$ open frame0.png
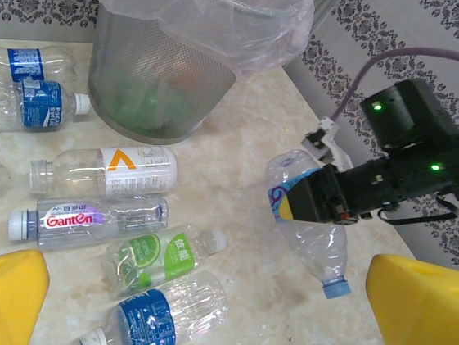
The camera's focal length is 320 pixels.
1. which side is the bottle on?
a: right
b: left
b: left
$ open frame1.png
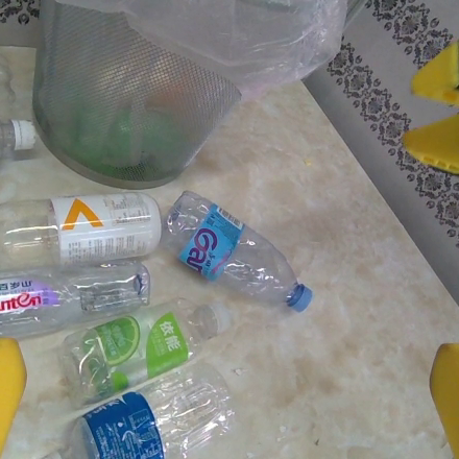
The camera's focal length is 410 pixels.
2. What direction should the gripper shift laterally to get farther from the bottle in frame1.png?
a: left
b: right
b: right
